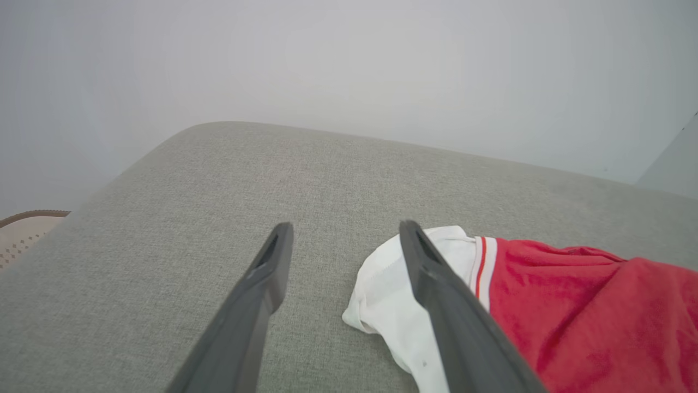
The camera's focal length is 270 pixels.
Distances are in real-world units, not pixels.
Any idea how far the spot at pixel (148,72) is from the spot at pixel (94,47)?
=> Approximately 11.2 centimeters.
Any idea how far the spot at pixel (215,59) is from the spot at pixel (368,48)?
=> Approximately 30.2 centimeters.
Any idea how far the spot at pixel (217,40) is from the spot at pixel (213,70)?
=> Approximately 6.1 centimeters.
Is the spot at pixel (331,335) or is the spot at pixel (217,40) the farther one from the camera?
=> The spot at pixel (217,40).
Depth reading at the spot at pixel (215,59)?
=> Approximately 52.0 centimeters.
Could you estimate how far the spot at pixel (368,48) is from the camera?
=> Approximately 49.5 centimeters.
